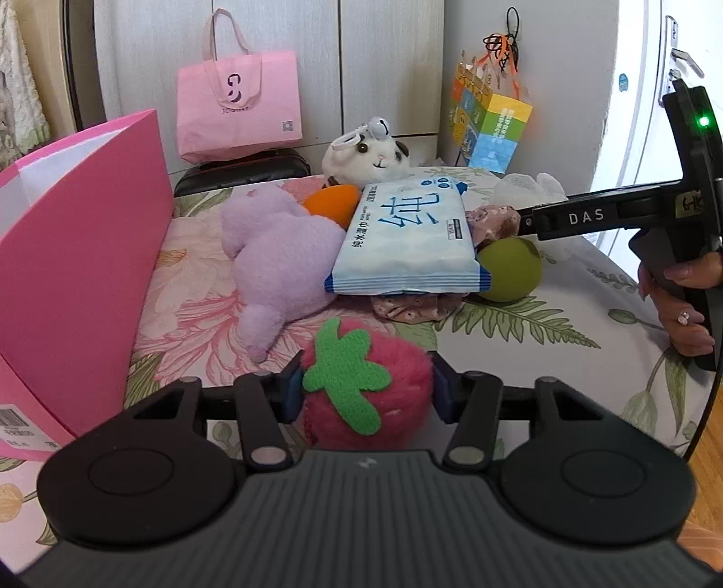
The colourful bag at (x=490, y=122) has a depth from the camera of 64.0 cm.
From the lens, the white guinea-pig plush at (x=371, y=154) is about 26.6 cm away.
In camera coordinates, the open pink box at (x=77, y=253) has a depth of 11.6 cm.
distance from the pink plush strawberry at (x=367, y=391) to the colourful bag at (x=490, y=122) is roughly 70.4 cm
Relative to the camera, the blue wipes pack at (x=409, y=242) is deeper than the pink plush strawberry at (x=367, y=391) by 6.9 cm.
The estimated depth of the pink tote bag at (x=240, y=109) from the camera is 70.3 cm.
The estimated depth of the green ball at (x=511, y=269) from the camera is 18.5 cm.
